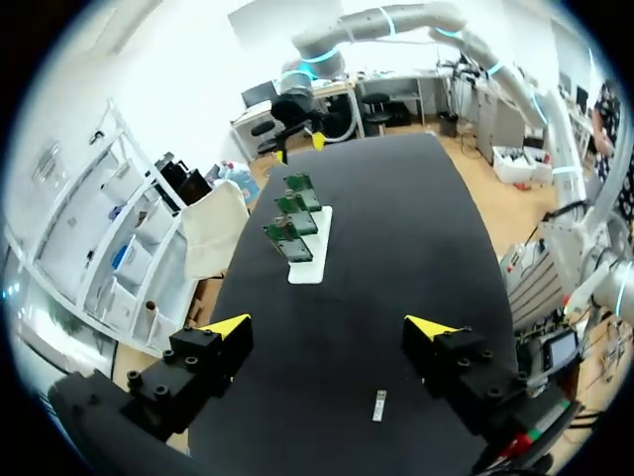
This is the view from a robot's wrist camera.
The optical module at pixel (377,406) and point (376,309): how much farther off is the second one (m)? 0.116
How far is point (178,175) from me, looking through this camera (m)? 1.509
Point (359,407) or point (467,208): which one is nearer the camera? point (359,407)
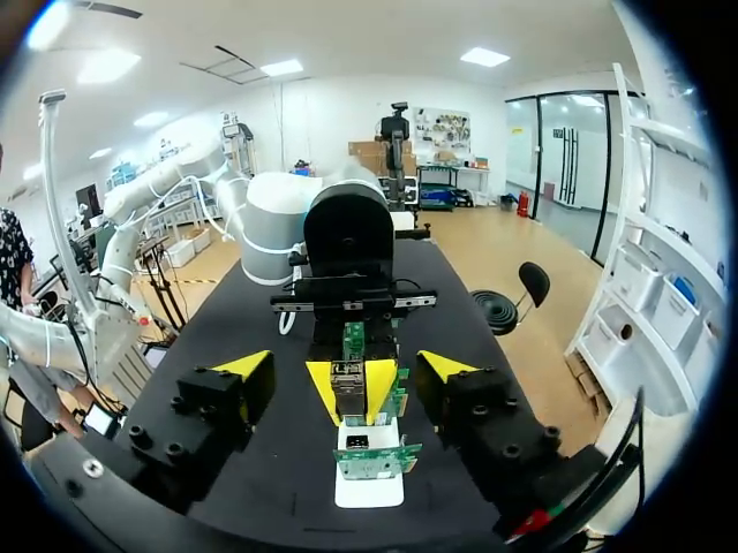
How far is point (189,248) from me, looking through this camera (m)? 2.713
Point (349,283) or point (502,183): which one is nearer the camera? point (349,283)
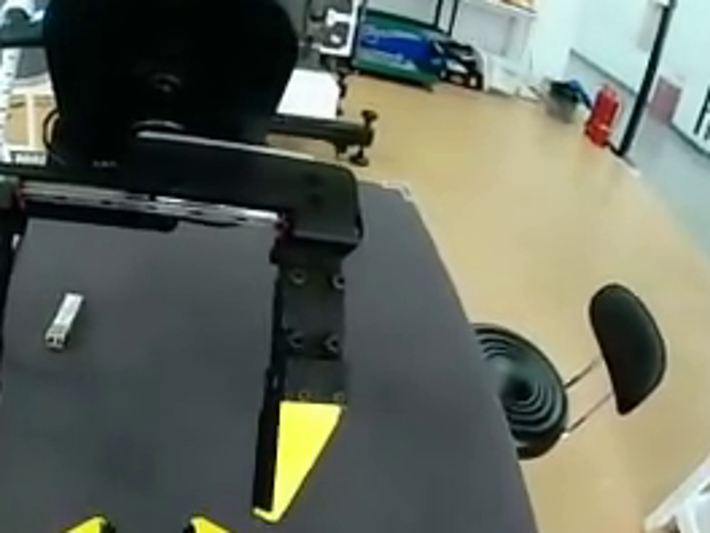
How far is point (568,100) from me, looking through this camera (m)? 4.214
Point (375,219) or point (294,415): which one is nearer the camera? point (294,415)
